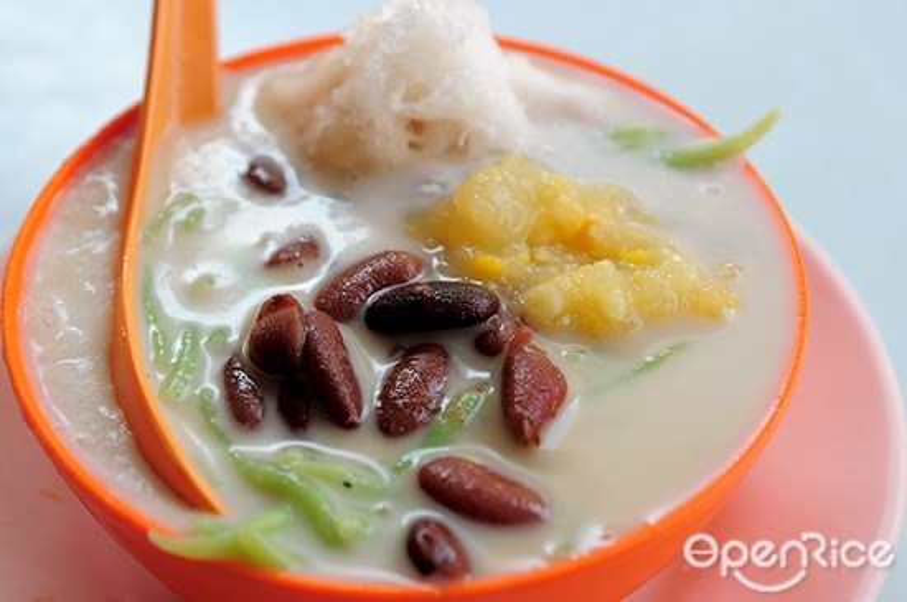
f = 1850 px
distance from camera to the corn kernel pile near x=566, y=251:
288 mm
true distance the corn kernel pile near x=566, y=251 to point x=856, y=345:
62 mm
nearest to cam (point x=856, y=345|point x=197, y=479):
Point x=197, y=479
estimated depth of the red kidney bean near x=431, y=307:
274 mm
